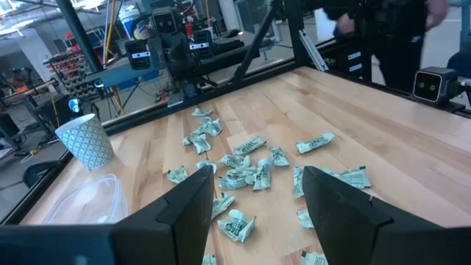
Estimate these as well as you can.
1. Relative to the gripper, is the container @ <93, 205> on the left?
yep
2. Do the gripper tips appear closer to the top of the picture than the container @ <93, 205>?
Yep.
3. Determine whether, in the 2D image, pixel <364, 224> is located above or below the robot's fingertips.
Pixel <364, 224> appears below the robot's fingertips in the 2D image.
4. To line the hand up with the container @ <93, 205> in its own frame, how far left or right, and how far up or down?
It's 20.7 centimetres to the left and 14.4 centimetres down in the gripper's frame.
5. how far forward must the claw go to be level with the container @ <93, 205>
It's 17.3 centimetres.
